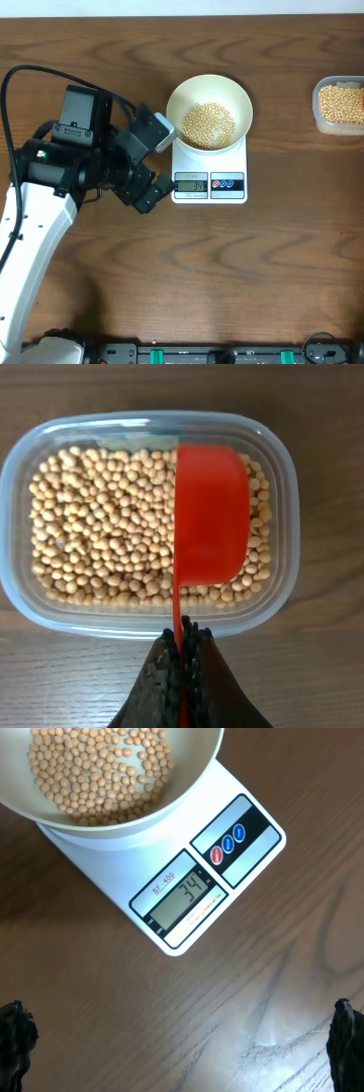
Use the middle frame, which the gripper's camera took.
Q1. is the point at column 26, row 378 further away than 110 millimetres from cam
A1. yes

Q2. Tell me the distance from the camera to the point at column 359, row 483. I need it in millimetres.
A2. 242 millimetres

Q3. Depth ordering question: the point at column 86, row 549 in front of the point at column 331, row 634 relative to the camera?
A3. yes

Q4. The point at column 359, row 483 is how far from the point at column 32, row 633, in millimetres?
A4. 266 millimetres

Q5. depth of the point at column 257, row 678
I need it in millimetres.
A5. 237 millimetres

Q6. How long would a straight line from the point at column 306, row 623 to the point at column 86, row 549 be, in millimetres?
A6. 162 millimetres

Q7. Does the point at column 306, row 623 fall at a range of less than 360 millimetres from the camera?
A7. yes

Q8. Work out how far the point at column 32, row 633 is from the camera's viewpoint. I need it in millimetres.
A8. 242 millimetres

